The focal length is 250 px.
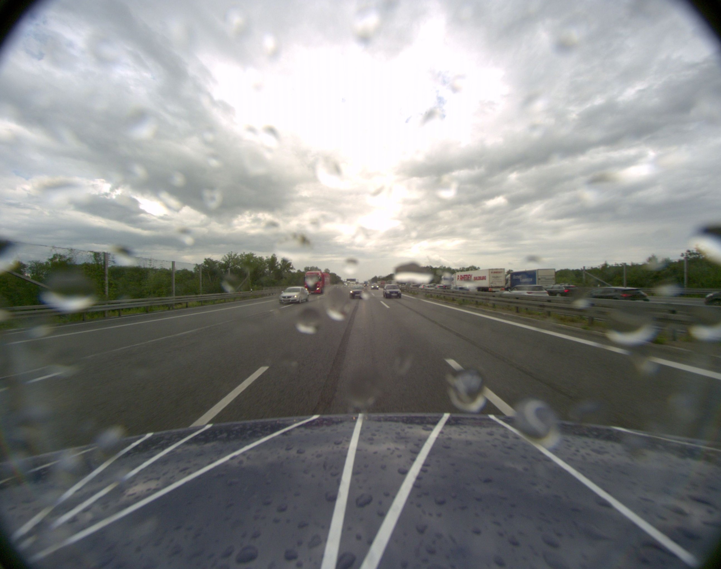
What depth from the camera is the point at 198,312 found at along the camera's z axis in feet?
54.9

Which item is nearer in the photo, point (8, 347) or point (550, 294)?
point (8, 347)

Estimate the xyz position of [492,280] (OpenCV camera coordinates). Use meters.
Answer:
(20.02, -1.09, 38.91)

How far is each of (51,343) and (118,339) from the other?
6.21 feet

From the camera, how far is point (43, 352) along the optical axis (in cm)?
692

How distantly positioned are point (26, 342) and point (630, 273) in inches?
2491

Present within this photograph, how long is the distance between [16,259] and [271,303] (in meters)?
14.1

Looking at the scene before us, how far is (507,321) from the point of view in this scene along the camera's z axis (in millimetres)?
10147

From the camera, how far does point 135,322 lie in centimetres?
1274

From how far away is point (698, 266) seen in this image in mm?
25858

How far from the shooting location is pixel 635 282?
3486 centimetres

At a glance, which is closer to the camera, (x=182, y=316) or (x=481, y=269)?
(x=182, y=316)

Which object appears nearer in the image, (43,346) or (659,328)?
(659,328)

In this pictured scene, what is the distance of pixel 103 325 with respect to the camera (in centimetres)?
1201

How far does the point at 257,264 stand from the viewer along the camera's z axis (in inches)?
3114

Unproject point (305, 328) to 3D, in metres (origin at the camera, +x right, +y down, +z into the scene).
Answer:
(-2.17, 1.57, 9.71)

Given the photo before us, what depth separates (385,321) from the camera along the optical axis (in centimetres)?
1087

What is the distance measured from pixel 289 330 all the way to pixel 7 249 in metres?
15.1

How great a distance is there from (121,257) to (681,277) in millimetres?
57174

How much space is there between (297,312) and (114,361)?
941 cm

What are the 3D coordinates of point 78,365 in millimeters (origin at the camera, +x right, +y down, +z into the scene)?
(-6134, 1697, 5486)

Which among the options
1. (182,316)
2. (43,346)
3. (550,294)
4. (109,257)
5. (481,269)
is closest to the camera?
(43,346)

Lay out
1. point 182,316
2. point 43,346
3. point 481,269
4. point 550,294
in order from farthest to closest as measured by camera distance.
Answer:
point 481,269 → point 550,294 → point 182,316 → point 43,346
